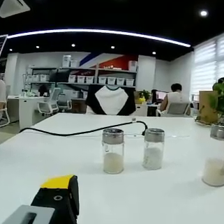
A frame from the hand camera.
### Depth of the spot at (106,100) from the viewer? Tell me briefly.
Measured from the camera, the spot at (106,100) is 1.37m away.

### Would you say the spot at (69,105) sits under 10m away from the camera?
Yep

### Compare the depth of the spot at (220,62) and the spot at (70,208). Which is farther? Answer in a sentence.
For the spot at (220,62) versus the spot at (70,208), the deeper object is the spot at (220,62).

### For the spot at (204,47) and the spot at (101,82), which is farther from the camera? Answer in a sentence.
Comparing the spot at (204,47) with the spot at (101,82), the object at greater depth is the spot at (101,82).

### How far are the spot at (101,82) and the spot at (204,47) from each other? Answer in a sentence.
From the spot at (101,82) to the spot at (204,47) it is 3.41m.

### Need depth of the spot at (54,61) from the camera. Tell me briefly.
The spot at (54,61) is at a depth of 5.12m.

### If you measured straight from the spot at (220,62) to the spot at (70,208) with a ruler, what would you get? Answer in a sentence.
A string stretched from the spot at (220,62) to the spot at (70,208) would measure 3.62m.

